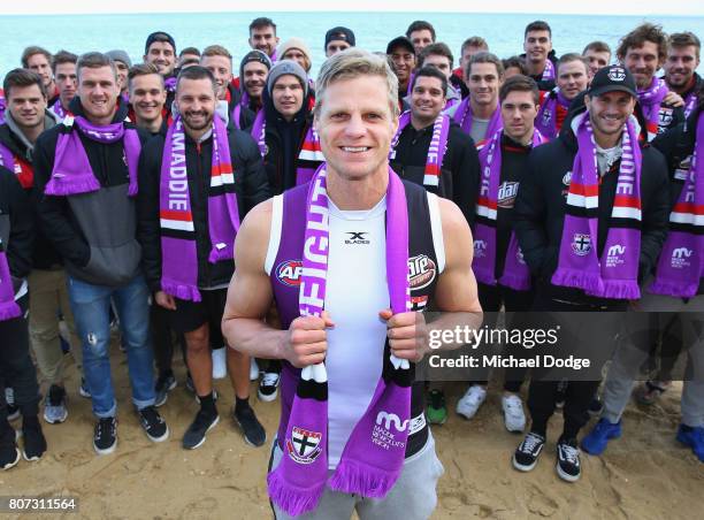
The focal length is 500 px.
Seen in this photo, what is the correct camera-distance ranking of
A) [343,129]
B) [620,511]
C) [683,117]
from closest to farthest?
[343,129] → [620,511] → [683,117]

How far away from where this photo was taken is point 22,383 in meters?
3.62

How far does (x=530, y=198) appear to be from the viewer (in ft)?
11.2

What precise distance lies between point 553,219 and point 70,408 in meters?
4.15

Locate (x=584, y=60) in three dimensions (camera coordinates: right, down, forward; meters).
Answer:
(2.36, -2.02, 5.11)

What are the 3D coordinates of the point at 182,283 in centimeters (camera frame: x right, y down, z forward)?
(-119, 17, 354)

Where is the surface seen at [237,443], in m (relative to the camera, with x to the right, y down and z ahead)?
(-0.89, 1.43, 3.94)

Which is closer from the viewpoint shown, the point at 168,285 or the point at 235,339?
the point at 235,339

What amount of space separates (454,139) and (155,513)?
337 centimetres

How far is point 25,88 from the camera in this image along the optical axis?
354cm

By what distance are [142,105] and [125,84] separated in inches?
65.8

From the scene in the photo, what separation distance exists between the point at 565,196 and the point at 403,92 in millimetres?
3245

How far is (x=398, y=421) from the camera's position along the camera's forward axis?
1828 mm

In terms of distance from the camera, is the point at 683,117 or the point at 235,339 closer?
the point at 235,339

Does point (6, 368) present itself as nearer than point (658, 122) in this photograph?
Yes

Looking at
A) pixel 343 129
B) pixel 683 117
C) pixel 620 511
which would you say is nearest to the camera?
pixel 343 129

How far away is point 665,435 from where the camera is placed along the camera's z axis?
4035mm

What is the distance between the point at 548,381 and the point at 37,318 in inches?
155

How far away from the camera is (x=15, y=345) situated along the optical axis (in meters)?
3.48

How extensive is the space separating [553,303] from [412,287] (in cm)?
195

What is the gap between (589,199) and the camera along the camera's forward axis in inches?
122

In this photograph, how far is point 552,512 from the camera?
331cm

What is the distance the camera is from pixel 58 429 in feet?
13.3
